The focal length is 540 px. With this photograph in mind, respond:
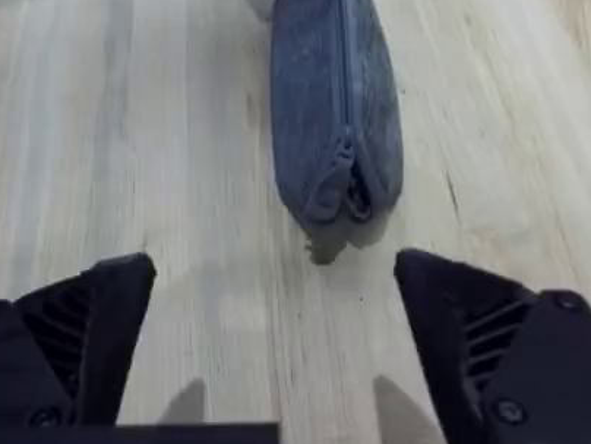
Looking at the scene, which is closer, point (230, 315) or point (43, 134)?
point (230, 315)

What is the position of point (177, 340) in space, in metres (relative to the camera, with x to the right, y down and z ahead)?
(-0.071, 0.071, 0.317)

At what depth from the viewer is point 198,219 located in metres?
0.358

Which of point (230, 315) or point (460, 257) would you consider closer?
point (230, 315)

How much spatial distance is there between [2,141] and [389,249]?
0.290 meters

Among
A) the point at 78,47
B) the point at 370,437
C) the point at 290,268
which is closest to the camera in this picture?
the point at 370,437

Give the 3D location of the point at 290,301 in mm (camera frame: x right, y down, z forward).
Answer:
(-3, 49, 332)

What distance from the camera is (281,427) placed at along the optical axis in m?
0.295

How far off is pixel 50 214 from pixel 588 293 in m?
0.352

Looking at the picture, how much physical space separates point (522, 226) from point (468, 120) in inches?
3.61

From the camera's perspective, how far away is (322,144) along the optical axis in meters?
0.308

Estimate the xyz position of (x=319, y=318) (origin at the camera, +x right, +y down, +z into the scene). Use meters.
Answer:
(0.014, 0.059, 0.327)

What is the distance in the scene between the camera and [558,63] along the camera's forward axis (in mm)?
436

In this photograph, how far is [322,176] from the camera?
30.1 cm

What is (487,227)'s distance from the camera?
36.1 centimetres

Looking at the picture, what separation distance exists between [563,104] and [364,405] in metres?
0.276

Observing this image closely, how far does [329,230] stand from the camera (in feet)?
1.165

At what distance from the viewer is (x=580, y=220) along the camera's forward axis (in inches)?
14.38

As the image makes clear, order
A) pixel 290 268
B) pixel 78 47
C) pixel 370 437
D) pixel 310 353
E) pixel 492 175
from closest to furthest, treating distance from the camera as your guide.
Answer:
pixel 370 437 < pixel 310 353 < pixel 290 268 < pixel 492 175 < pixel 78 47

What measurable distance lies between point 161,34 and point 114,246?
0.198 metres

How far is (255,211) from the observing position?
362 mm

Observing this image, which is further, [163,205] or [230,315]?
[163,205]

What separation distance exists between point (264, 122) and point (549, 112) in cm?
21.4
